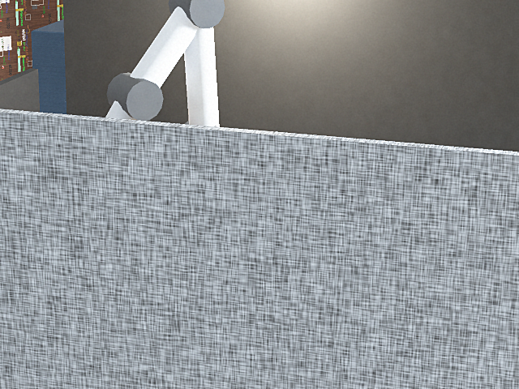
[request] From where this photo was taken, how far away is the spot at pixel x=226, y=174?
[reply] 1.88 meters
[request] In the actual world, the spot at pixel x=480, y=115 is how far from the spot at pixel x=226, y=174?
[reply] 1.09 meters
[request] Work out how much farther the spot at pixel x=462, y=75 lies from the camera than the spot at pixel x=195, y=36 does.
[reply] 0.50 meters
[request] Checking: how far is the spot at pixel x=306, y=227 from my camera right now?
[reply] 1.87 meters
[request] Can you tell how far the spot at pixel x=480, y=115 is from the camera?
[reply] 2.81 meters
